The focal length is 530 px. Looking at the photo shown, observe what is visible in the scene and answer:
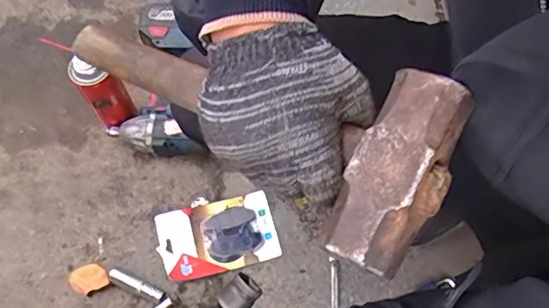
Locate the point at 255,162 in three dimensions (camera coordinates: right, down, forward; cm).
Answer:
(-1.1, 0.5, 31.4)

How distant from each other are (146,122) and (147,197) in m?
0.11

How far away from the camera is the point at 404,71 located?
307 millimetres

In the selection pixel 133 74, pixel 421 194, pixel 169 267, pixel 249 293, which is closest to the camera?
pixel 421 194

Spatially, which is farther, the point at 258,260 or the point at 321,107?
the point at 258,260

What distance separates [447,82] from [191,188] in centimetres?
56.5

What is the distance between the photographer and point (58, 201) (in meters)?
0.80

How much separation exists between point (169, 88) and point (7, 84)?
614 millimetres

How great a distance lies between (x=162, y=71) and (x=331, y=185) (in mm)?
180

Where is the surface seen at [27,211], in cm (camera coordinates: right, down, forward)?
(-36.8, 8.6, 78.6)

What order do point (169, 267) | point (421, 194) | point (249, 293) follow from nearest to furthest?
point (421, 194), point (249, 293), point (169, 267)

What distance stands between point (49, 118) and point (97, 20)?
0.662ft

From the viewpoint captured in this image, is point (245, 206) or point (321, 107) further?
point (245, 206)

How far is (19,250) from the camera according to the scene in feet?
2.51

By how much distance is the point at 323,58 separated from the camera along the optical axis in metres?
0.32

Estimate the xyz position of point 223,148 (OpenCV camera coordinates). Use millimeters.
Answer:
(-31, -4, 322)

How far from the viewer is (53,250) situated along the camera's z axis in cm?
76.6

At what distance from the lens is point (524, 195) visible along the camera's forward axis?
1.106 ft

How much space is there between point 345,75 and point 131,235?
0.55m

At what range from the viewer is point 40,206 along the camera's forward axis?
0.79 meters

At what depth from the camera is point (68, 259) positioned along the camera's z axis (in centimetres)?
76.1

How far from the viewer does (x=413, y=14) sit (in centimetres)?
97.8

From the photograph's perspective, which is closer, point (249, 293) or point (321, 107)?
point (321, 107)
